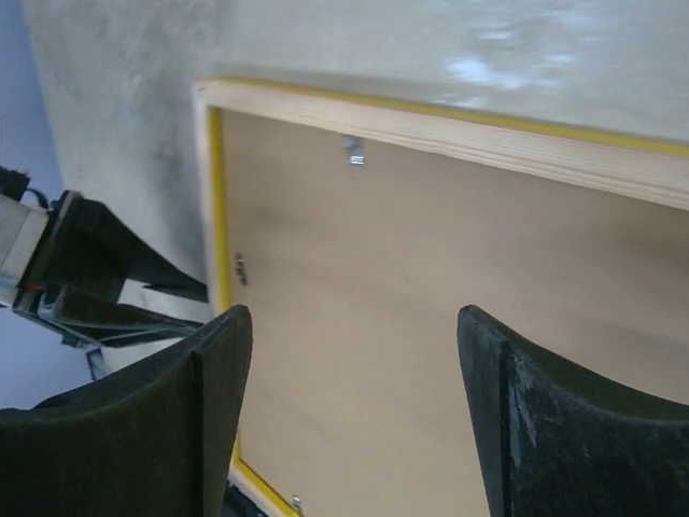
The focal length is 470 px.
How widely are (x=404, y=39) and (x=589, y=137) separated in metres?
0.090

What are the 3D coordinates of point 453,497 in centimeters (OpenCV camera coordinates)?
(6.1, 13.4, 25.7)

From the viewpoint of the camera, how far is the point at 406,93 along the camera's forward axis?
0.211m

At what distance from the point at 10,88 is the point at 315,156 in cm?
49.3

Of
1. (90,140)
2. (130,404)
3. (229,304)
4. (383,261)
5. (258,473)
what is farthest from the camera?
(90,140)

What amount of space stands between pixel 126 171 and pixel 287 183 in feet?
0.771

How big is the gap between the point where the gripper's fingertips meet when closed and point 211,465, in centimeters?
6.2

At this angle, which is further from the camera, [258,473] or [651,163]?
[258,473]

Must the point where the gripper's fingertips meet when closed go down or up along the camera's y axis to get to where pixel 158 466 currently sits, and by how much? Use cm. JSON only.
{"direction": "down", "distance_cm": 1.8}

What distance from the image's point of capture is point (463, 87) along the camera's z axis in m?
0.191

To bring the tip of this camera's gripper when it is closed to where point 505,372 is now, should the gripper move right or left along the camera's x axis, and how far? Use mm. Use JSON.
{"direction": "right", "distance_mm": 31}

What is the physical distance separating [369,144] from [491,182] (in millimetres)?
68

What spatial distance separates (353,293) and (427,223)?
70 millimetres

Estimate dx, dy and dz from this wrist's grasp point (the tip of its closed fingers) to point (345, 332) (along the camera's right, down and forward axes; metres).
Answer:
(-0.003, 0.027, 0.135)

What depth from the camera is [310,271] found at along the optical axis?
0.293 metres

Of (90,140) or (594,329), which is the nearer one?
(594,329)

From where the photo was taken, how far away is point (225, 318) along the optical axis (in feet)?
0.423

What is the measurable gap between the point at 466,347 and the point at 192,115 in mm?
280

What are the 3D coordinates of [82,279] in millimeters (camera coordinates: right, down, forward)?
(-167, 13, 302)

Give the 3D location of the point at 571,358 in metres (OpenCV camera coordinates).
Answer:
(0.094, 0.041, 0.189)

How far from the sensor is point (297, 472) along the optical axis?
37.1cm

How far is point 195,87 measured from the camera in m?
0.322

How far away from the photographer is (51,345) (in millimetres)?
667

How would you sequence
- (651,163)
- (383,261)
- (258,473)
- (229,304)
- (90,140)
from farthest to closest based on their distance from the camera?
1. (90,140)
2. (258,473)
3. (229,304)
4. (383,261)
5. (651,163)

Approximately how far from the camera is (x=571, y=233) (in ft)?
0.577

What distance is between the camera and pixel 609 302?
6.80 inches

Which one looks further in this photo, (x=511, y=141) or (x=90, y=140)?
(x=90, y=140)
